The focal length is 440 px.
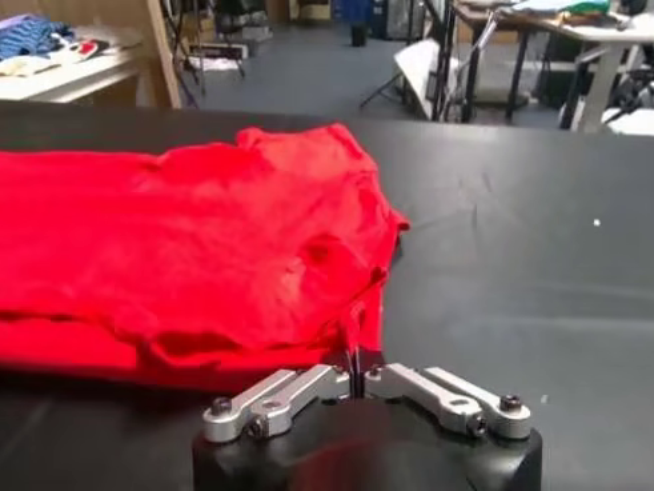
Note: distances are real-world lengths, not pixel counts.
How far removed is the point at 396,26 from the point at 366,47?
2.159 feet

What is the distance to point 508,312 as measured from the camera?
298 mm

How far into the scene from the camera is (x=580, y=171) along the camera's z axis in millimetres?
475

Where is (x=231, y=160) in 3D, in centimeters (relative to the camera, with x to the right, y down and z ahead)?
(-9.5, -8.3, 43.6)

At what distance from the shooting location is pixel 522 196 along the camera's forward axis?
0.432m

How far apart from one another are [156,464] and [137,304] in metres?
0.100

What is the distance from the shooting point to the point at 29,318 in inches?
10.76

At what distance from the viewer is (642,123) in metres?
2.346

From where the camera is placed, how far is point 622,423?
0.228 meters

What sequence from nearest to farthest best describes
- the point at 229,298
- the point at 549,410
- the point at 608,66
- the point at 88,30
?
the point at 549,410, the point at 229,298, the point at 88,30, the point at 608,66

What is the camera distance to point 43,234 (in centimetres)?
35.4

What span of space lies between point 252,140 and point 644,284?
37.1cm

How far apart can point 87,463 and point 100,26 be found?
1.325 metres

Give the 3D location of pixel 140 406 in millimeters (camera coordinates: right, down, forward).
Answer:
(-104, 90, 243)

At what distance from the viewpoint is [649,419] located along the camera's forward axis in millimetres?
230

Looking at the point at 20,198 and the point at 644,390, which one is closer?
the point at 644,390

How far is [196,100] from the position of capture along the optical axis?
11.968ft

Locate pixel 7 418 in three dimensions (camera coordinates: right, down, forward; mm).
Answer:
(-176, 95, 238)

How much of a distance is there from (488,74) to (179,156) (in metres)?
3.907

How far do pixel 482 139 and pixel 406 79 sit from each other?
2714 millimetres

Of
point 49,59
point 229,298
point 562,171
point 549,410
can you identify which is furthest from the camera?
point 49,59

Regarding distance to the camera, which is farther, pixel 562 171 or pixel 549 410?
pixel 562 171
